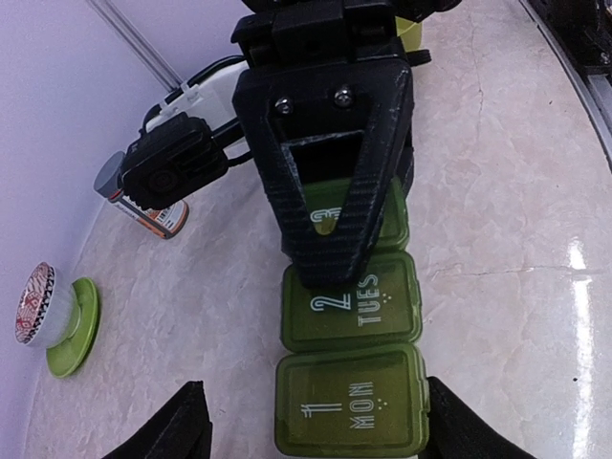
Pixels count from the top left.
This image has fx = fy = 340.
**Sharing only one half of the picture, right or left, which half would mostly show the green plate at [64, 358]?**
Left

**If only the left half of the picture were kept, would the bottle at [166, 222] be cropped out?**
No

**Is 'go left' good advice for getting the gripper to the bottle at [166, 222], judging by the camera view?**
Yes

